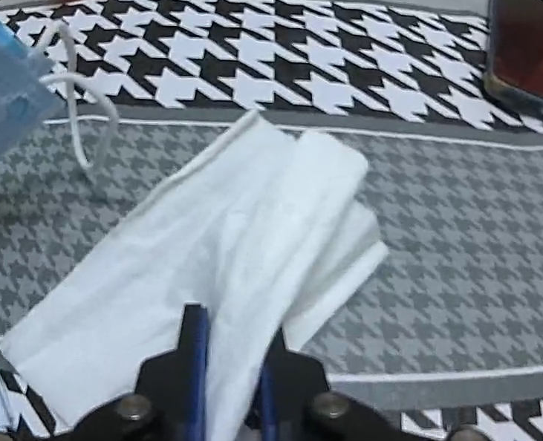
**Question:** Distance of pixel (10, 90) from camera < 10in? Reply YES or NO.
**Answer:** YES.

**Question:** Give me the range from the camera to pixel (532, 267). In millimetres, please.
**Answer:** It's 150mm away.

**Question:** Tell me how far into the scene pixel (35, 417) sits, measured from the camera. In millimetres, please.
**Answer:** Depth: 111mm.

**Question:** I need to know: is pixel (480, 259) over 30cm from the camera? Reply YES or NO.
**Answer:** NO.

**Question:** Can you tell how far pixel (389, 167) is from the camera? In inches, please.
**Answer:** About 7.0in.

